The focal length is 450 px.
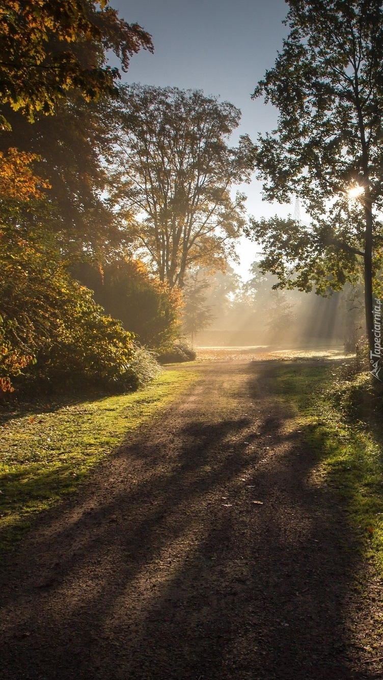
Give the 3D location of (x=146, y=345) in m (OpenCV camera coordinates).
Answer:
(-2.28, 0.30, 22.55)

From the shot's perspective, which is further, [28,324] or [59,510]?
[28,324]

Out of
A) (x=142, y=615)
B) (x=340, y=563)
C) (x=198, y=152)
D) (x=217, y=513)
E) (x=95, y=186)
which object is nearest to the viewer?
(x=142, y=615)

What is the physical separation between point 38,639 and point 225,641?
1.14 metres

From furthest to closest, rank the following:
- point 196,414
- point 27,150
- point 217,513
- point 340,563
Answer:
point 27,150 → point 196,414 → point 217,513 → point 340,563

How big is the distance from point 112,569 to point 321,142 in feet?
44.6

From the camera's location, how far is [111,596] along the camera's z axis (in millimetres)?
3156

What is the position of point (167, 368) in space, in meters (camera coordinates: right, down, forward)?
(-1.07, 1.30, 20.14)

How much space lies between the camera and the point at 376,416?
8.58 m

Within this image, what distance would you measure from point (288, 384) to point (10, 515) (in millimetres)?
10110

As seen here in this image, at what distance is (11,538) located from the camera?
4113 millimetres

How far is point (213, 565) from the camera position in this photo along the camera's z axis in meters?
3.56

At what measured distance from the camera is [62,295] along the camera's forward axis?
417 inches

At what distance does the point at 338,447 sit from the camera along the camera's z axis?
685 centimetres

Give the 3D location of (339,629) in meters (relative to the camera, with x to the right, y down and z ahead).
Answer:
(0.93, 1.81, 2.79)

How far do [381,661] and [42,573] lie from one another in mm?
2458

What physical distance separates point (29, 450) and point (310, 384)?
8743 mm

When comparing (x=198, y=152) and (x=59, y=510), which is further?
(x=198, y=152)

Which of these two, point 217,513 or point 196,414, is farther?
point 196,414

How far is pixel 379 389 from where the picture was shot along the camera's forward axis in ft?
30.6

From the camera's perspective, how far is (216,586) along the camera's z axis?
10.7 feet

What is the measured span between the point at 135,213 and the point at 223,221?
6.47m

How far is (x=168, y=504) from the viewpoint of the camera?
482 centimetres
